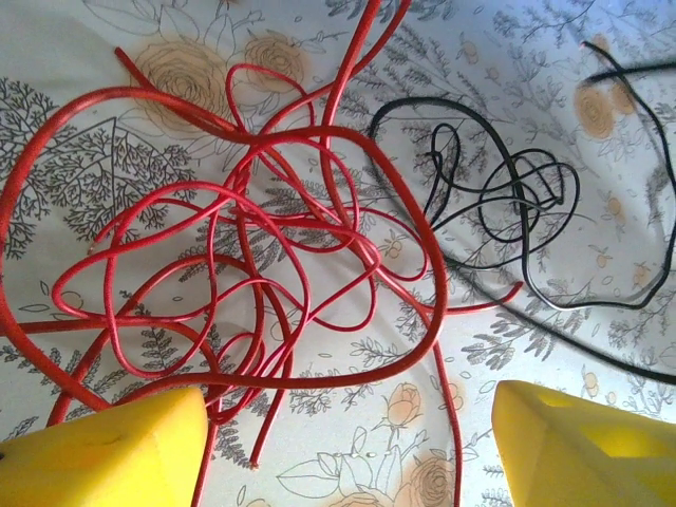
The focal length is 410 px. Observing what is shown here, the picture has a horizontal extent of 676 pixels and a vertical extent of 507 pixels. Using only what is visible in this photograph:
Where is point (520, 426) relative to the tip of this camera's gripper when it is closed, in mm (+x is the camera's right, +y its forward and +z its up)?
(33, -13, 0)

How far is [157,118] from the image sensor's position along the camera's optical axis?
6.15 inches

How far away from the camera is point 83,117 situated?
0.14 m

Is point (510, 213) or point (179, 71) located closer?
point (179, 71)

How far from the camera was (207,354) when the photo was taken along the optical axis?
5.86 inches

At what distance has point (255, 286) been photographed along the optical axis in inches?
6.25

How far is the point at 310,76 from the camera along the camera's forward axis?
187 millimetres

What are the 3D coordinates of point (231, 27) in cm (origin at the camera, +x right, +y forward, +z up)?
(-4.7, 17.5, 9.7)

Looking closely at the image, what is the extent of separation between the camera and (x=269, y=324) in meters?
0.16

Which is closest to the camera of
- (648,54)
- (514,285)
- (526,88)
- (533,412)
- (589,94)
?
(533,412)

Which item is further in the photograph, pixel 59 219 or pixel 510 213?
pixel 510 213

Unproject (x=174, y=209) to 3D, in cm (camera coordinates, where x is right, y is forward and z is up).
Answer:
(-6.3, 15.4, 1.7)

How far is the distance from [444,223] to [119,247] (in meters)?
0.14

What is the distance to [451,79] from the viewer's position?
0.22 meters

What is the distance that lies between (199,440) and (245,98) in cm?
13.4

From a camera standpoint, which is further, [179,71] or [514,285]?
[514,285]

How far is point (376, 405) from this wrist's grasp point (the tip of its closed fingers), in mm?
88

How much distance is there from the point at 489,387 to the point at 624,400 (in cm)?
10.6

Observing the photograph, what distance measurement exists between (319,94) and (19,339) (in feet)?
0.47

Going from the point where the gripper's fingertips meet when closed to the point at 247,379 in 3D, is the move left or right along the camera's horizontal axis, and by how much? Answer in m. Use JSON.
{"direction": "left", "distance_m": 0.029}

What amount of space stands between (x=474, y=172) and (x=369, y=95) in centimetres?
7.0

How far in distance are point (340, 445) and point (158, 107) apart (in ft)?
0.50

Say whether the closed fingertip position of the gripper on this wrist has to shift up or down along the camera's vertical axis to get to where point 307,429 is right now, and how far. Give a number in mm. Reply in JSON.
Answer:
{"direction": "down", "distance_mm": 35}

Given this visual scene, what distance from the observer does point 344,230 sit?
0.542 ft

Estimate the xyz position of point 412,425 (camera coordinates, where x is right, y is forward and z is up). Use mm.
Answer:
(31, 181, -76)

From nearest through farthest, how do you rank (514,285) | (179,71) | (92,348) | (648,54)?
(92,348) < (179,71) < (514,285) < (648,54)

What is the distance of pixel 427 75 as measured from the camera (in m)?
0.22
